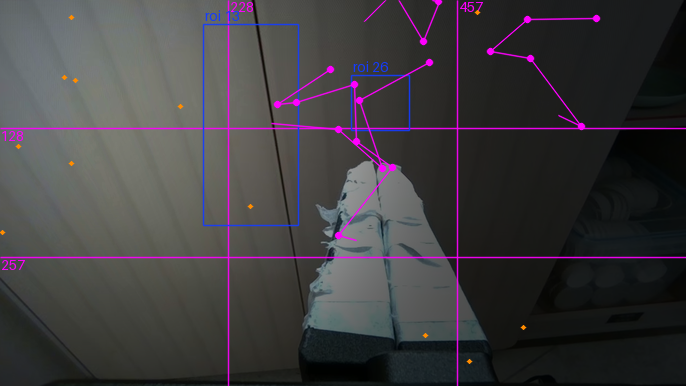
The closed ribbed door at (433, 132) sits 402mm from the camera.
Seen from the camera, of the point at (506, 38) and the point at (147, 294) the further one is the point at (147, 294).
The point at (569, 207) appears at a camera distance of 493mm.
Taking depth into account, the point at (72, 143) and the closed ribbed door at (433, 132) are 391mm apart.
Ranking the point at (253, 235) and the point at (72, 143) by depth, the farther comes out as the point at (253, 235).
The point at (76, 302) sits 545mm from the camera.
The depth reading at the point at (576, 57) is 364mm.
